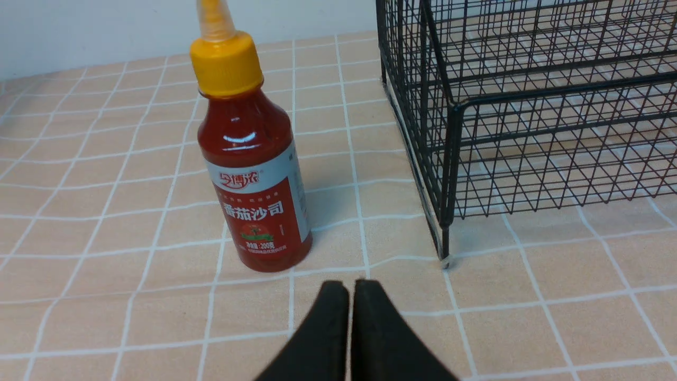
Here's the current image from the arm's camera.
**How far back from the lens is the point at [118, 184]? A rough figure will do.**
390 mm.

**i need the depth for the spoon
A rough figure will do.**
I can't find the spoon in this picture.

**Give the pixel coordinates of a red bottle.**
[251, 164]

